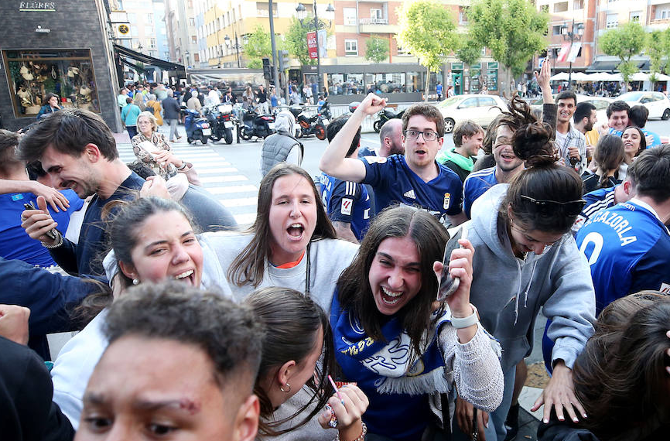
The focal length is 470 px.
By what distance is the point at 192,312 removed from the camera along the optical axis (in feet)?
3.37

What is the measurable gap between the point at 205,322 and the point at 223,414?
0.61 feet

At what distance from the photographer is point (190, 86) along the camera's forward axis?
30.5 m

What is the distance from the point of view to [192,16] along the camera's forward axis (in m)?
82.4

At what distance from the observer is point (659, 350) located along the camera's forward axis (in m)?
1.47

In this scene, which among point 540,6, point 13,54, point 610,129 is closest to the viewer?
point 610,129

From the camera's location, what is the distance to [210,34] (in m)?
67.8

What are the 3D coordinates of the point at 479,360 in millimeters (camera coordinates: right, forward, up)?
(613, 1923, -588)

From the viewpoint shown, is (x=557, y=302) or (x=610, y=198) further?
(x=610, y=198)

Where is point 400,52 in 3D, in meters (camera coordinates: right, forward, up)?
(6.19, 42.09, 15.61)

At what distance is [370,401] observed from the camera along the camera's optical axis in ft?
7.36

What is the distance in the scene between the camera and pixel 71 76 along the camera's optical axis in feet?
62.8

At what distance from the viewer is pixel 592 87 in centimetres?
3908

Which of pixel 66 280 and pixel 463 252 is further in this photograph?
pixel 66 280

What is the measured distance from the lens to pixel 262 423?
162cm

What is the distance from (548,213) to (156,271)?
1771 mm

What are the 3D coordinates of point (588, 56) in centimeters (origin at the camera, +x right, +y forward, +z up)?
(2590, 4349, 1674)

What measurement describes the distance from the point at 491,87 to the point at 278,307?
45205mm

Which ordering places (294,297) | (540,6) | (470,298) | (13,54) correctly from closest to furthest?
(294,297) < (470,298) < (13,54) < (540,6)

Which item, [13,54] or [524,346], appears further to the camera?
[13,54]

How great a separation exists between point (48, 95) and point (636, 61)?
1722 inches

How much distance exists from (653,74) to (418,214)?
134 ft

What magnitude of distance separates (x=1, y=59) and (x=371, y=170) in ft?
62.8
